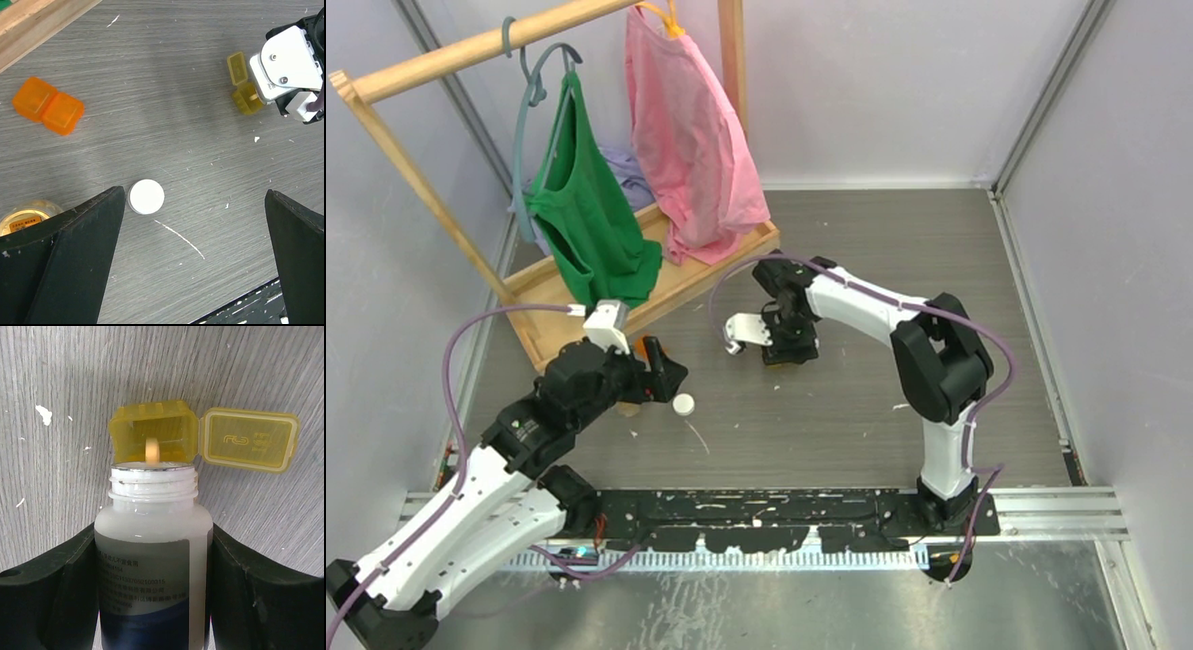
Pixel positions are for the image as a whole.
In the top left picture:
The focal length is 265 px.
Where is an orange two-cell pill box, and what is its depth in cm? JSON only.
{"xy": [48, 108], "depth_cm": 25.7}
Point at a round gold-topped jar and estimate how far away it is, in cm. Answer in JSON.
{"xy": [23, 219], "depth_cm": 17.9}
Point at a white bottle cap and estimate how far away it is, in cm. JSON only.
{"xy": [146, 196], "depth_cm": 29.4}
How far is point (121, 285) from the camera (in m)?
0.28
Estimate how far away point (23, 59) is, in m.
0.28
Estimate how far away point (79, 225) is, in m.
0.09
